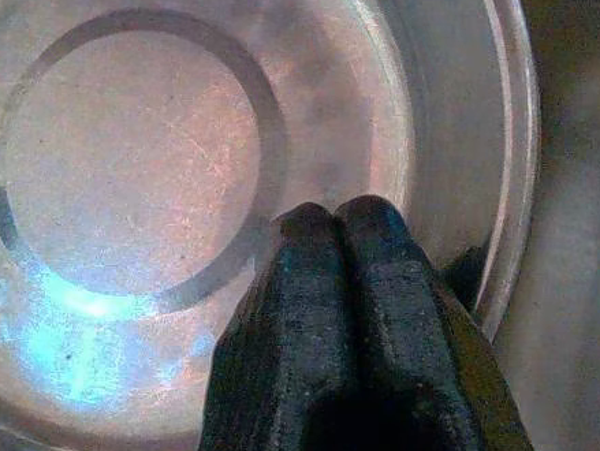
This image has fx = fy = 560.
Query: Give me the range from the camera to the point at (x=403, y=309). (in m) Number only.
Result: 0.066
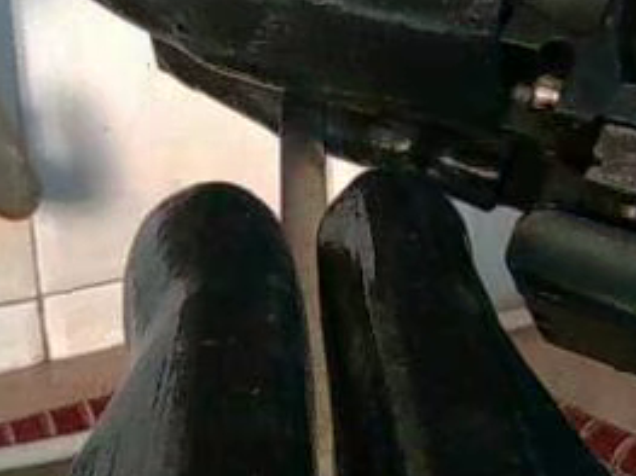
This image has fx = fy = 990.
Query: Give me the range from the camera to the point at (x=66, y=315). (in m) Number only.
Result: 0.511
